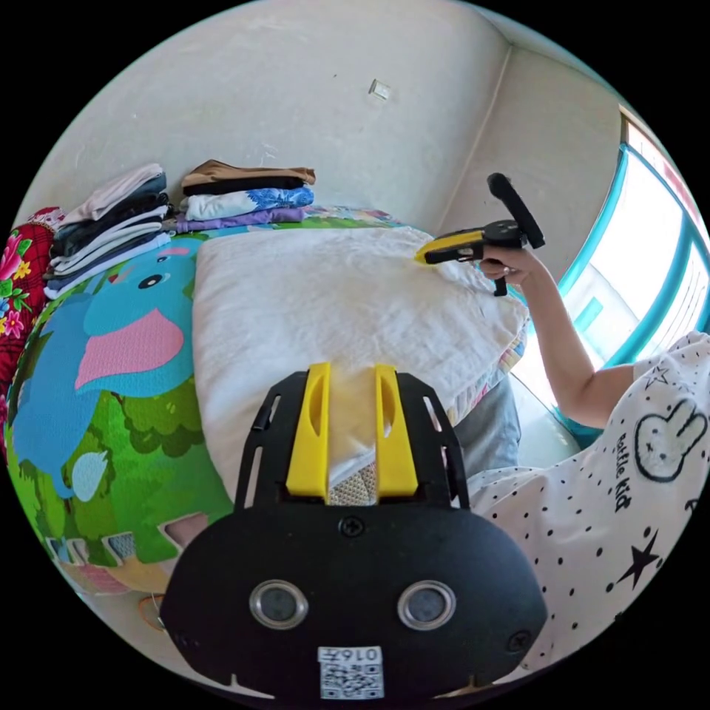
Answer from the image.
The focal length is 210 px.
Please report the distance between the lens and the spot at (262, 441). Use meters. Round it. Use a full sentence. The spot at (262, 441) lies at roughly 0.07 m from the camera.
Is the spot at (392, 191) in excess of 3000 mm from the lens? No
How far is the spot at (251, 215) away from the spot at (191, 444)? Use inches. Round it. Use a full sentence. The segment joining the spot at (251, 215) and the spot at (191, 444) has a length of 27 in.
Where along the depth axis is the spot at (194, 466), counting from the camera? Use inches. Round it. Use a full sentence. The z-distance from the camera to the spot at (194, 466) is 6 in.
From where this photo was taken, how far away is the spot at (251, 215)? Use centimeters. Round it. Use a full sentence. The spot at (251, 215) has a depth from the camera of 53 cm.
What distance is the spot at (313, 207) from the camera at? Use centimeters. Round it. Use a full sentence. The range from the camera to the spot at (313, 207) is 90 cm.
